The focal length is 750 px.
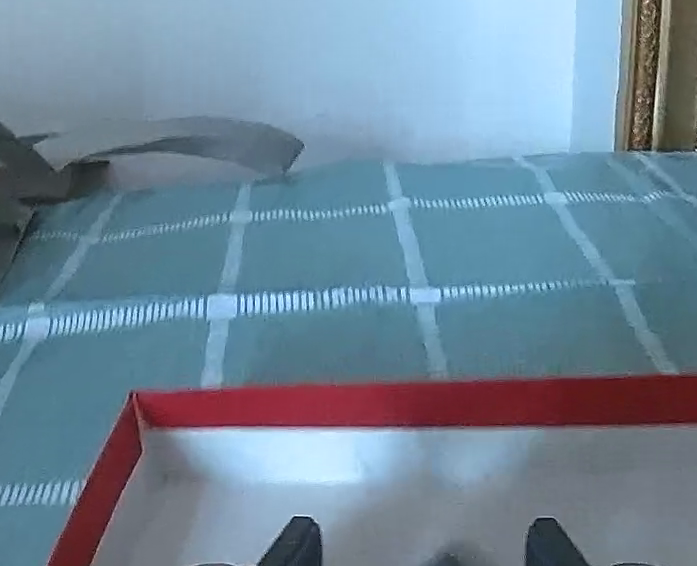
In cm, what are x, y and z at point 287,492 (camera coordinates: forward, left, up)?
(22.7, 2.0, -6.5)

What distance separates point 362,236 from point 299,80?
0.903ft

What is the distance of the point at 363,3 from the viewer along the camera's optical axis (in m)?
0.592

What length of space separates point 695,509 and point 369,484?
0.334ft

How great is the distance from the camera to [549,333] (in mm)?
302

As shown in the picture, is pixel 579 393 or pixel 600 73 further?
pixel 600 73

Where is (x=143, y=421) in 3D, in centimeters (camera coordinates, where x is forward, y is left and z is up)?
(22.7, 6.5, -4.2)

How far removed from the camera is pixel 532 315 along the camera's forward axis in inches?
12.41

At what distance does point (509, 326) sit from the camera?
30.8 cm

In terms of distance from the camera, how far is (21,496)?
236 millimetres

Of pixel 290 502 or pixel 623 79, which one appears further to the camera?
pixel 623 79

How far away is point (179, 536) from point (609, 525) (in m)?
0.129

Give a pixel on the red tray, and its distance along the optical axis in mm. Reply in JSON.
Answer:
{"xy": [532, 395], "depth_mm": 216}

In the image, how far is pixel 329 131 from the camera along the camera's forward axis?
64.0cm

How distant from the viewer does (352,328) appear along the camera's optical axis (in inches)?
12.37

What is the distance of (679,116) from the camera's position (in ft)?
1.788

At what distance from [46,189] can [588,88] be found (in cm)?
43.3
